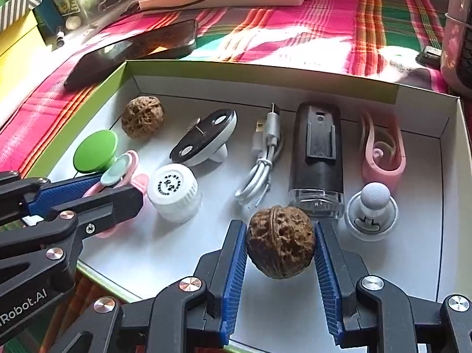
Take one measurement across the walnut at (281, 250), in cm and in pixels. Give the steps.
True size ≈ 2.9 cm
Opposite edges: (273, 206), (287, 278)
Size in pixels = √((287 - 273)² + (278 - 206)²) = 73 px
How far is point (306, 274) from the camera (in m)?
0.125
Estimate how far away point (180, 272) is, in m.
0.129
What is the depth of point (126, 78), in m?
0.204
